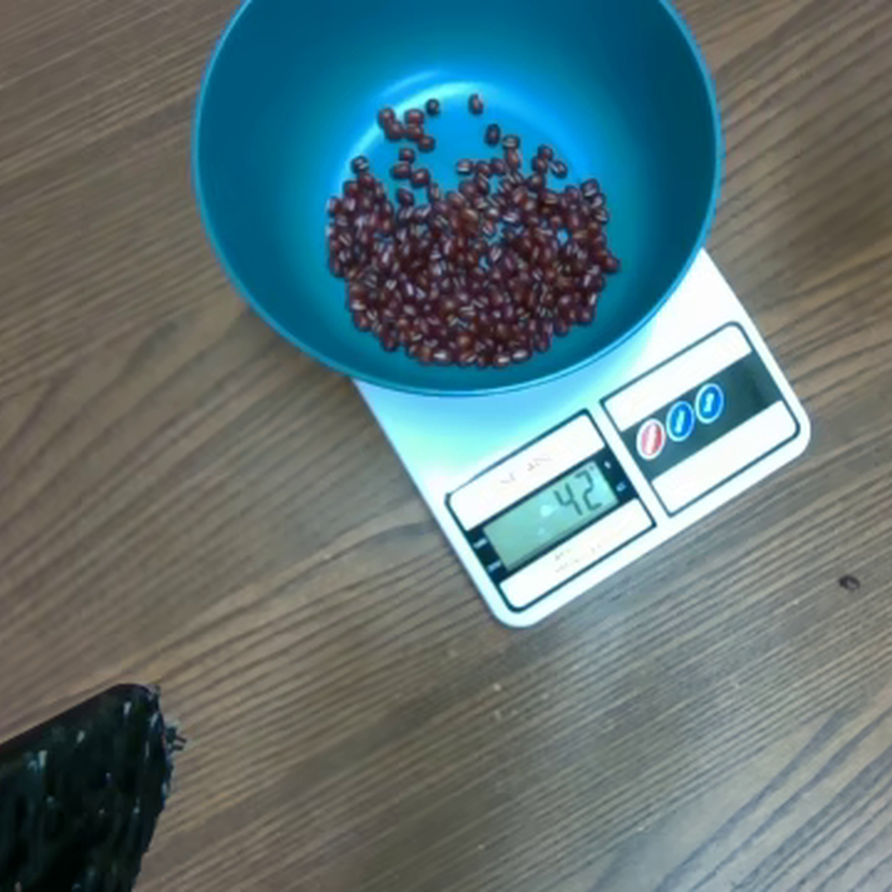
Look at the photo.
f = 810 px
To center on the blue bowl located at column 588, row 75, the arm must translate right.
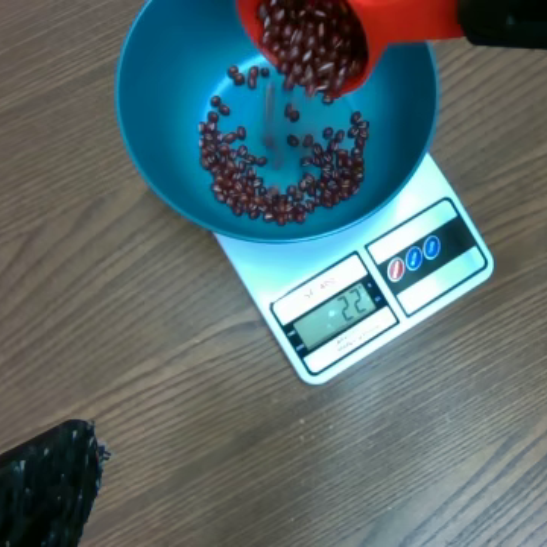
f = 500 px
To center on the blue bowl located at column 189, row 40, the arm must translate left.
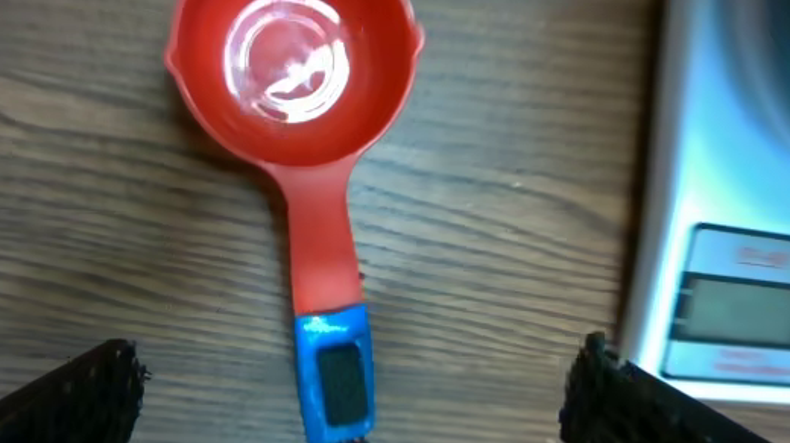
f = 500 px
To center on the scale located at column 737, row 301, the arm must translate right.
